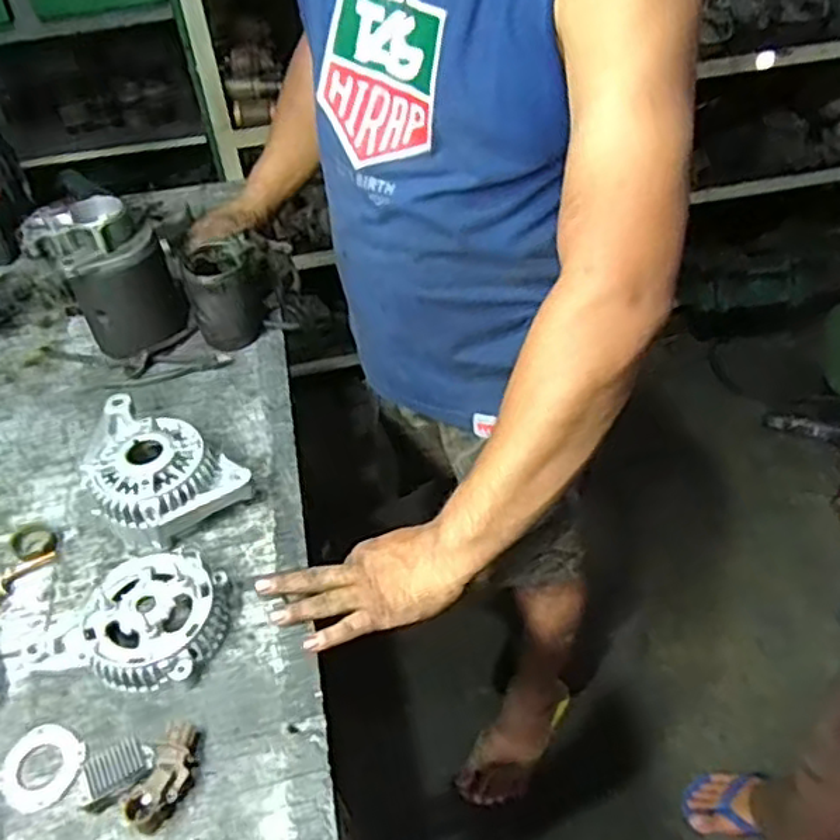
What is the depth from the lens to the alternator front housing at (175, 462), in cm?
79.2
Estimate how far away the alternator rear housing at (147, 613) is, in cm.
68.4
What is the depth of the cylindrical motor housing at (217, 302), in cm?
96.4
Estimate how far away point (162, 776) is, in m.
0.588
